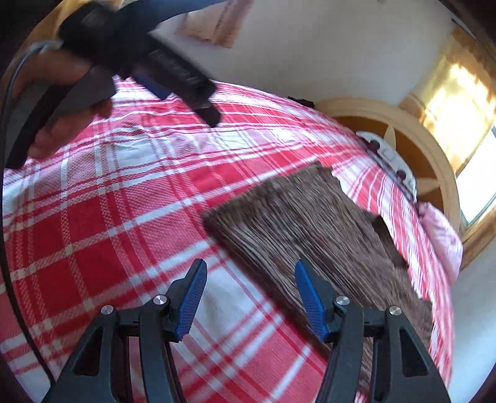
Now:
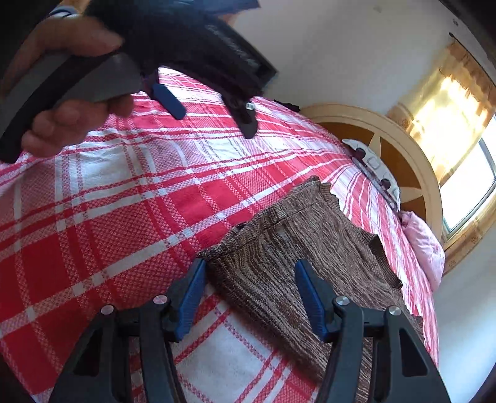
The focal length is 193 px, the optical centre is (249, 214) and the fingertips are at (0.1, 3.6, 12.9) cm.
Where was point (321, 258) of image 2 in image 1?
[315, 225]
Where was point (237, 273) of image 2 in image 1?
[234, 227]
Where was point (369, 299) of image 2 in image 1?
[367, 270]
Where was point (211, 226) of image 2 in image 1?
[218, 195]
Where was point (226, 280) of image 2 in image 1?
[224, 230]
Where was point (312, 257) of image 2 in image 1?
[306, 223]
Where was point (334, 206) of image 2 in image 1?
[334, 186]
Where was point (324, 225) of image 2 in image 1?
[320, 200]
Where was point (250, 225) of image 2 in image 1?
[246, 193]
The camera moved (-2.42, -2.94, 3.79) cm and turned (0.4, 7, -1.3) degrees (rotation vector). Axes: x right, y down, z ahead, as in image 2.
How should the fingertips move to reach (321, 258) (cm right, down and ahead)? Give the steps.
Same point in image 1: (315, 225)
Lens distortion: small
With the camera's turn undone = (315, 225) rotated by (-0.4, -7, 1.3) degrees = (289, 227)
Disparity in x = 289 - 321 = -32 px
Pixels from centre = 289 - 249 = 40 px
Depth = (focal length × move right - pixels from centre × move ahead) / disparity = (193 × (-2.42) - 40 × 3.79) / (-32) = (-467.06 - 151.6) / (-32) = -618.66 / (-32) = 19.3 cm
Right of the camera ≈ 7.7 cm
Down from the camera ≈ 4.8 cm
From the fingertips = (right, down, depth) - fingertips = (7.7, 4.8, 19.3) - (0.1, 3.6, 12.9) = (7.6, 1.2, 6.4) cm
Between the fingers? no
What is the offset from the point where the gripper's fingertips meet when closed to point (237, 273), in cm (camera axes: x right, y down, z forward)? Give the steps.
Same point in image 1: (234, 227)
Lens distortion: small
With the camera's turn undone = (234, 227) rotated by (-0.4, -7, 1.3) degrees = (210, 228)
Disparity in y = 228 - 273 = -45 px
Pixels from centre = 228 - 214 = 14 px
Depth = (focal length × move down - pixels from centre × move ahead) / disparity = (193 × (-2.94) - 14 × 3.79) / (-45) = (-567.42 - 53.06) / (-45) = -620.48 / (-45) = 13.8 cm
Right of the camera ≈ -0.9 cm
Down from the camera ≈ 4.4 cm
From the fingertips = (right, down, depth) - fingertips = (-0.9, 4.4, 13.8) - (0.1, 3.6, 12.9) = (-1.0, 0.8, 0.9) cm
Between the fingers? maybe
